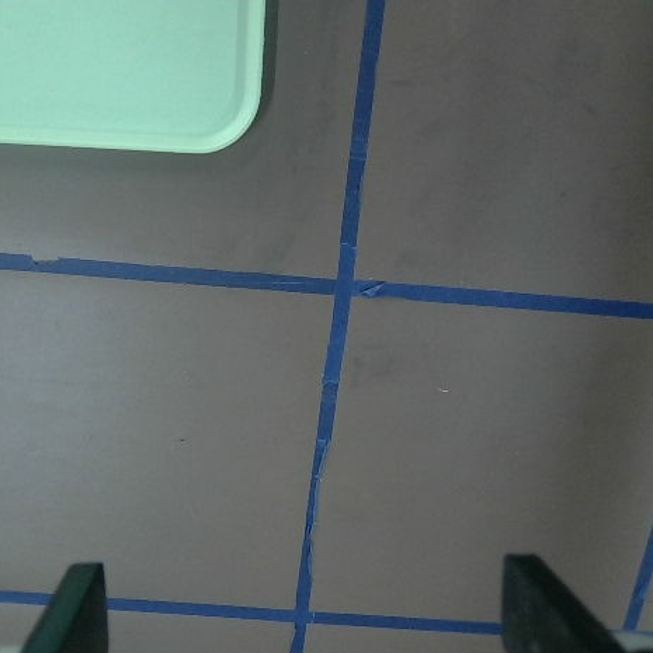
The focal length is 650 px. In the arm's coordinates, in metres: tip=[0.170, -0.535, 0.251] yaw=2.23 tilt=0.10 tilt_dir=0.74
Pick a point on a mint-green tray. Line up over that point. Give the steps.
Mint-green tray: pixel (23, 72)
Spot straight below the gripper: (269, 348)
Offset right in the picture: about -0.134 m
Offset up in the picture: about 0.165 m
Picture right, in the arm's axes = (cos(yaw), sin(yaw)) = (cos(2.23), sin(2.23)) = (-0.612, 0.790)
Picture up, in the arm's axes = (-sin(yaw), cos(yaw)) = (-0.790, -0.612)
Move = offset right * picture right + offset up * picture up = -0.134 * (-0.612, 0.790) + 0.165 * (-0.790, -0.612) = (-0.048, -0.207) m
Target = tip + move = (0.170, -0.535) + (-0.048, -0.207) = (0.122, -0.742) m
Length of the move = sqrt((-0.048)^2 + (-0.207)^2) = 0.212 m
Lined up already (within 0.02 m)? 0.212 >= 0.02, so no
